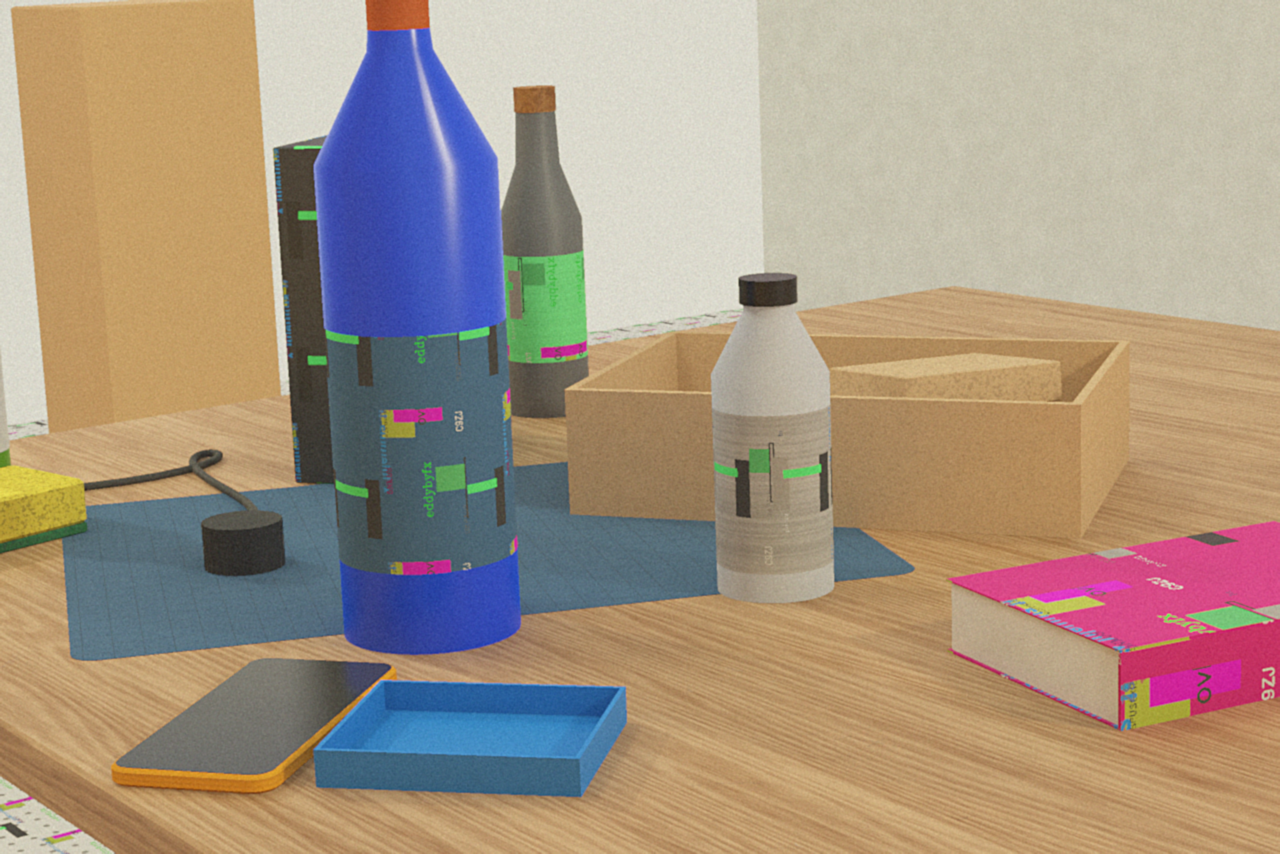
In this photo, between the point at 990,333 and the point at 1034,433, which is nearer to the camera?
the point at 1034,433

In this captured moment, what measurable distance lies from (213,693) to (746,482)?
0.292 m

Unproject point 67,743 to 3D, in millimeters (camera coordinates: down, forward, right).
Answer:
(138, 1040, -249)

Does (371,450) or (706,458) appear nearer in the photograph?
(371,450)

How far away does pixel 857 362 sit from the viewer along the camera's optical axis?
153.7cm

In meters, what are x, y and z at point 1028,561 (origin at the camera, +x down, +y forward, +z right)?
(0.072, 1.272, 0.207)

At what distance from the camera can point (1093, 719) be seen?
1021 mm

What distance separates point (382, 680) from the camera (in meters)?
1.058

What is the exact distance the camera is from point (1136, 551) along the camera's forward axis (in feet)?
3.773

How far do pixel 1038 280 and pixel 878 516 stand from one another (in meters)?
4.693

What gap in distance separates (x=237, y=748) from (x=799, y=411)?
0.345 meters

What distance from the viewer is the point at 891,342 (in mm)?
1527

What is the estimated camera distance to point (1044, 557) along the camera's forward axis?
50.33 inches

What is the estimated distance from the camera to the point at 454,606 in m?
1.145

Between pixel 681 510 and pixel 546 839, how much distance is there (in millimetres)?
493

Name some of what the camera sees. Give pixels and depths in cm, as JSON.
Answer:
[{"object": "cap", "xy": [243, 543], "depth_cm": 129.7}, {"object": "tray", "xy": [473, 738], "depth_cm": 101.7}]

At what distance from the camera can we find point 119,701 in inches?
43.10

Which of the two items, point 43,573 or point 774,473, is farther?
point 43,573
